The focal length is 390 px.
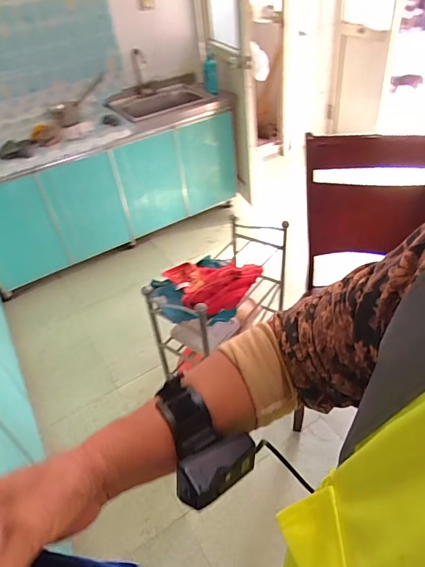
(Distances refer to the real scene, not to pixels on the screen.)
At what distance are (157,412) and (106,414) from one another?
1502 millimetres

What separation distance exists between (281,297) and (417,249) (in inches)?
56.69

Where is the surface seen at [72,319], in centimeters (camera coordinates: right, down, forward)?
(-82.2, 20.8, 229.9)

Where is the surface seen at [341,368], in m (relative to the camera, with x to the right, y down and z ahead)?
(0.097, 0.064, 0.296)

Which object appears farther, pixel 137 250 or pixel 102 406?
pixel 137 250

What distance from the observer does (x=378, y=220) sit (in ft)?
4.209

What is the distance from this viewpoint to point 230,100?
2522mm

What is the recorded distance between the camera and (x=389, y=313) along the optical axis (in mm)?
247

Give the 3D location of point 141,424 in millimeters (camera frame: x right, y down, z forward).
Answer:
(-56, 112, 313)

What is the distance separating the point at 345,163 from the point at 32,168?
152.6cm

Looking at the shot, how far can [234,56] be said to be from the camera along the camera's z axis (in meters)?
2.357

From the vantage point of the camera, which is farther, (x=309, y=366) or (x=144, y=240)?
(x=144, y=240)

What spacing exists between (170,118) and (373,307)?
228.3 cm

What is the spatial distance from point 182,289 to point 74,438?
0.826 metres

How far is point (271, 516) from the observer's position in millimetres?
1245

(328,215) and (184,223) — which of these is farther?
(184,223)

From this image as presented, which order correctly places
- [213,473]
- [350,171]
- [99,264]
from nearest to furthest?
[213,473], [350,171], [99,264]

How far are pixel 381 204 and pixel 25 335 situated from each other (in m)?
1.915

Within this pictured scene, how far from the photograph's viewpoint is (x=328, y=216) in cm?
131.0

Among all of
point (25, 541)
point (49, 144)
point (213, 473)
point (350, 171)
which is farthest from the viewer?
point (49, 144)

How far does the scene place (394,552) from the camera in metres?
0.181

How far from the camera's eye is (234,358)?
0.358 meters

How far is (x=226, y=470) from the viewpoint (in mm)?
303
